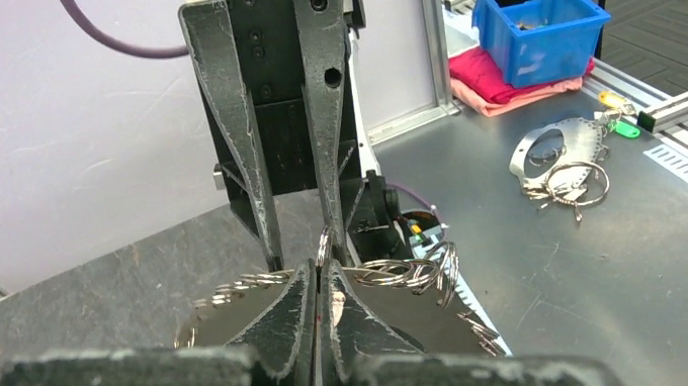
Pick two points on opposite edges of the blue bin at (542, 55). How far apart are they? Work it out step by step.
True span ≈ 23.0 cm
Edge pixels: (482, 45), (609, 16)
Span in pixels = √((609 − 482)² + (45 − 16)²) = 130 px
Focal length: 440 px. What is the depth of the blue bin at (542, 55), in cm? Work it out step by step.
Depth = focal length × true span / span in pixels = 440 × 23.0 / 130 = 77.8 cm
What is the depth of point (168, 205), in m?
0.892
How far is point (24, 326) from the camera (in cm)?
79.8
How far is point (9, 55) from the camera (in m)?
0.659
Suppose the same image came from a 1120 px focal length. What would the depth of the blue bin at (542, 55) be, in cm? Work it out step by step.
Depth = focal length × true span / span in pixels = 1120 × 23.0 / 130 = 198.2 cm
